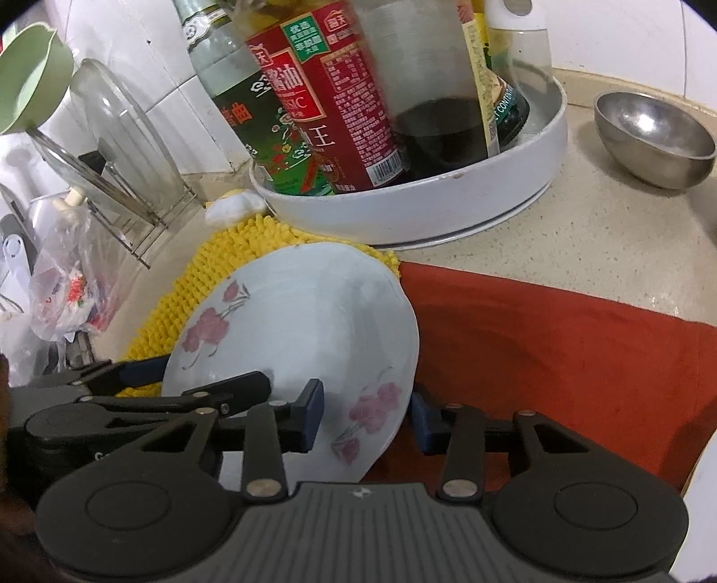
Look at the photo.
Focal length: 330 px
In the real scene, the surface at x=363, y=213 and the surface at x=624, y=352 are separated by 6.8 in, point to point.
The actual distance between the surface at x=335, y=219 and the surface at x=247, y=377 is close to 4.5 in.
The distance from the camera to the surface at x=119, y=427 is 3.9 in.
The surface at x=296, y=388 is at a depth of 6.9 in.
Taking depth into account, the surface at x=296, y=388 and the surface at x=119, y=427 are 3.8 in apart.
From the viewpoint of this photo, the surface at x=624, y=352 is 5.4 in away.
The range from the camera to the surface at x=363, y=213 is 7.9 in.
